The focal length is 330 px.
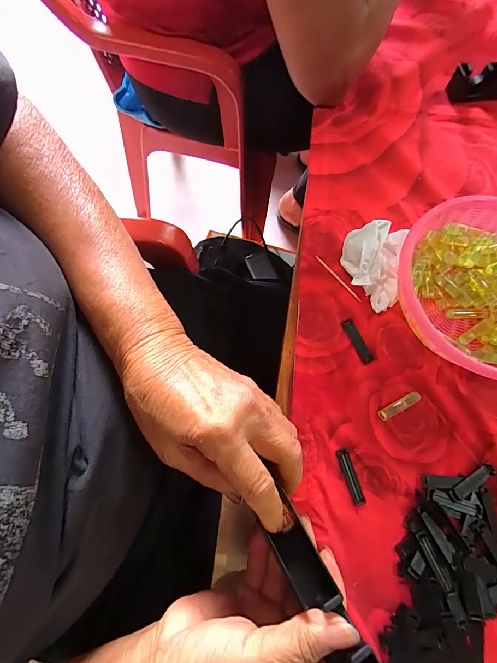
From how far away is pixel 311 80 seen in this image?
35.9 centimetres

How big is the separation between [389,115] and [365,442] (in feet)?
1.225

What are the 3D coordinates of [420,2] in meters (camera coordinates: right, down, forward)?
(0.231, -0.443, 0.443)

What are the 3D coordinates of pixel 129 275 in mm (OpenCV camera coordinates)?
(-85, -40, 236)

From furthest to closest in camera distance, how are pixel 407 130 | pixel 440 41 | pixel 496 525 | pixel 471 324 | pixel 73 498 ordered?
pixel 440 41 > pixel 407 130 > pixel 471 324 > pixel 496 525 > pixel 73 498

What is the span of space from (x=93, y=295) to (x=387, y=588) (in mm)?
320

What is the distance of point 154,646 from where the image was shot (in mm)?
200

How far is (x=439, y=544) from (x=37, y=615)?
290 mm

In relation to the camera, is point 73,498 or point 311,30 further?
point 311,30

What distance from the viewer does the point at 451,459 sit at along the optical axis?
0.290 meters

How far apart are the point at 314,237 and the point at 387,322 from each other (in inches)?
4.48

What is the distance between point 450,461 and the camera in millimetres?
290

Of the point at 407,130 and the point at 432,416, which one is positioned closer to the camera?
the point at 432,416

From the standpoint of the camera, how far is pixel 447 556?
0.264 m

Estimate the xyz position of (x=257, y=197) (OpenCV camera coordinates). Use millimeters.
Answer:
(18, -274, 672)

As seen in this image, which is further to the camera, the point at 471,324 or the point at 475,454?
the point at 471,324

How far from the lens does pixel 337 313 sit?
322mm

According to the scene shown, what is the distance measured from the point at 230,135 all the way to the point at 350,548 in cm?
58.9

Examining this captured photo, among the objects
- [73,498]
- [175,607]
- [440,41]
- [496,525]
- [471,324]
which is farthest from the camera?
[440,41]

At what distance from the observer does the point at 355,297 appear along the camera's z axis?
1.063 feet

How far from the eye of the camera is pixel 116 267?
23.3cm

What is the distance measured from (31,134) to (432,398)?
0.389m

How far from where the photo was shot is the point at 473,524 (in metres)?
0.275
